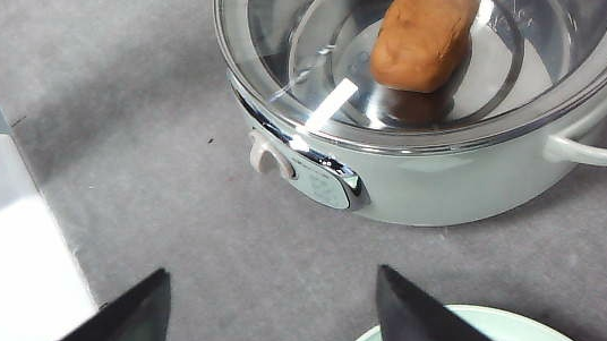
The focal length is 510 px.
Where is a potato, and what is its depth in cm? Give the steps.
Location: (424, 39)
Opposite edges: (385, 15), (468, 45)
Apparent size = sqrt((468 - 385)^2 + (45 - 15)^2) = 88 px
Actual size: about 5.6 cm
Distance = focal length * actual size / apparent size = 510 * 5.6 / 88 = 32.5 cm
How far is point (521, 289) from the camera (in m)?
0.333
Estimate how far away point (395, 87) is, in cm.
33.0
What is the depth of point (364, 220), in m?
0.378
